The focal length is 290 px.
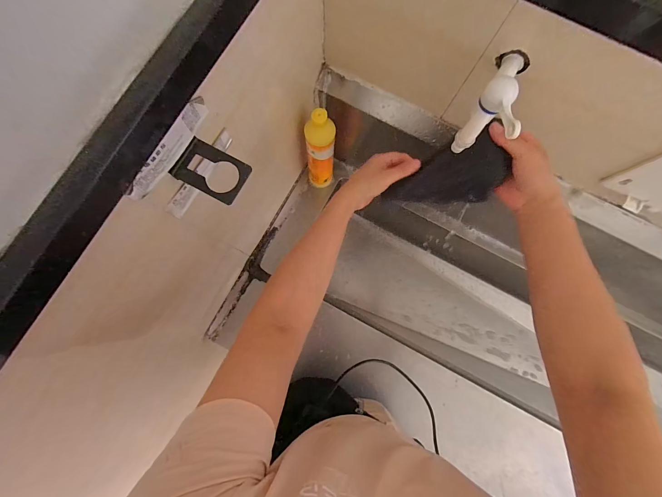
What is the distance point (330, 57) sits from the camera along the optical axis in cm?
48.7

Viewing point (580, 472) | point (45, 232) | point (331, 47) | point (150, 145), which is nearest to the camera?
point (45, 232)

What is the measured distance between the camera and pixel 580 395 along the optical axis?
29.9cm

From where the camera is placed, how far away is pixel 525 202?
356mm

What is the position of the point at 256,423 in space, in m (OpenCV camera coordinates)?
(-0.059, 0.138, 0.227)

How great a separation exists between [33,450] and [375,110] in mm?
651

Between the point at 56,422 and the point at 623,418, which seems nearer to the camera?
the point at 623,418

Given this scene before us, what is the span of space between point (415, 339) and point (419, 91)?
2.202 ft

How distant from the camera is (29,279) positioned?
0.198 m

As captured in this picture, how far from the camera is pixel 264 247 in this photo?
69.4cm

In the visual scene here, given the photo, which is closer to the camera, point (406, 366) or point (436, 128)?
point (436, 128)

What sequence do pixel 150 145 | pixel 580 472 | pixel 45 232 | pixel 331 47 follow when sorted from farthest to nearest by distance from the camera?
1. pixel 331 47
2. pixel 580 472
3. pixel 150 145
4. pixel 45 232

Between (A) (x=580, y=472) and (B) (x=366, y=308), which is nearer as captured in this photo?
(A) (x=580, y=472)

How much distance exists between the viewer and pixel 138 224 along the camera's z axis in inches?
11.07

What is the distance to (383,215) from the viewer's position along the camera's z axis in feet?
3.053

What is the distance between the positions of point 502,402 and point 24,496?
0.795m

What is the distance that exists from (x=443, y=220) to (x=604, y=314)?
44.5cm

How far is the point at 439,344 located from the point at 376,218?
43.4 cm

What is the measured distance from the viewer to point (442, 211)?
28.54 inches

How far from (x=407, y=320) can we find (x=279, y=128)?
649 mm

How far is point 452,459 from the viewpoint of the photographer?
0.625 meters

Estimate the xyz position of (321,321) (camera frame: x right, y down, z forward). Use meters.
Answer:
(-0.021, 0.168, 0.661)

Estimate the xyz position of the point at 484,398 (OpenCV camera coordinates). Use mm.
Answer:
(346, 337, 648)
